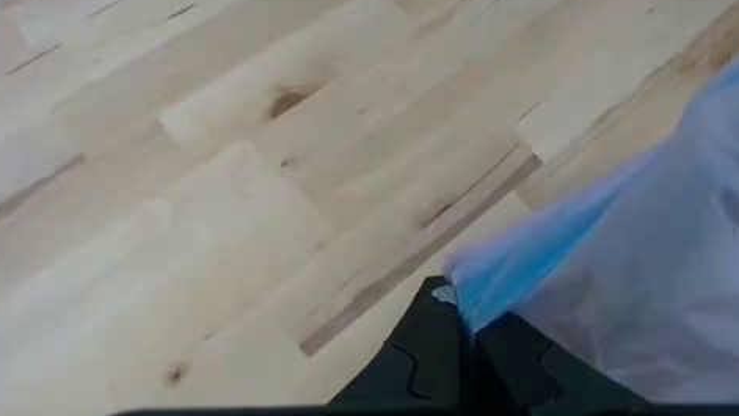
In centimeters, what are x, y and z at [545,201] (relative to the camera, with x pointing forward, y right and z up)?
(33.0, 11.7, 0.4)

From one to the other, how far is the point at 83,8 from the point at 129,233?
0.523ft

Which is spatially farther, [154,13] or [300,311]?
[154,13]

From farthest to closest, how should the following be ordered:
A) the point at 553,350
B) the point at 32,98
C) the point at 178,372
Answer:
the point at 32,98 > the point at 178,372 > the point at 553,350

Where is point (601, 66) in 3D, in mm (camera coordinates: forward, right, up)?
(367, 174, 106)

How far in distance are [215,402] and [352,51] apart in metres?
0.237

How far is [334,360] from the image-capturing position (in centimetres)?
29.1

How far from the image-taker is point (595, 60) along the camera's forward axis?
1.210 feet

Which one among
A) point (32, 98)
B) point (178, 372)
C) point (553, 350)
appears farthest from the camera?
point (32, 98)

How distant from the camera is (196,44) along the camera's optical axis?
0.347m

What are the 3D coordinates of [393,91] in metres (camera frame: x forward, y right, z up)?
(0.347, 0.017, 0.079)

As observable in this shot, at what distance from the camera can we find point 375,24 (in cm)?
36.3

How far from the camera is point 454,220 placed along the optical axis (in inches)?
12.67

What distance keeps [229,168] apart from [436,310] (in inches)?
10.20

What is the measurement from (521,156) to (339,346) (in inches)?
6.79

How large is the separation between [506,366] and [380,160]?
0.269 m

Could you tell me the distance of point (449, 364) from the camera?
70mm

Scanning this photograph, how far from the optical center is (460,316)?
3.27 inches

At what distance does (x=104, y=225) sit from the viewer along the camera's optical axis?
12.06 inches

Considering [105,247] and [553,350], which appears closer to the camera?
[553,350]

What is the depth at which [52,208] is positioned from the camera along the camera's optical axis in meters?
0.308

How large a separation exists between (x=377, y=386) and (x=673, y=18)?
17.44 inches

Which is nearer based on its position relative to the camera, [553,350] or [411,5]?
[553,350]
